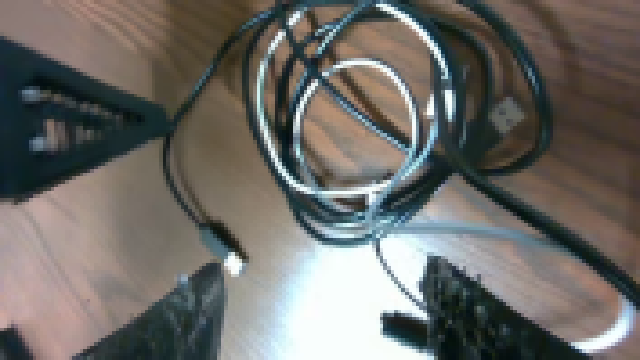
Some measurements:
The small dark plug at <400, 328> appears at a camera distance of one hundred seventy-three millimetres.
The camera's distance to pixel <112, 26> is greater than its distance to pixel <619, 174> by one hundred sixty-one millimetres.
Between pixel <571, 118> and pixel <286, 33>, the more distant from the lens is pixel <286, 33>.
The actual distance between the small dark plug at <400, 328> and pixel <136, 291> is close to two hundred twenty-nine millimetres.
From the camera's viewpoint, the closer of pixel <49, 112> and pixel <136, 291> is pixel <49, 112>.
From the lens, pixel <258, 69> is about two hundred fifteen millimetres away.
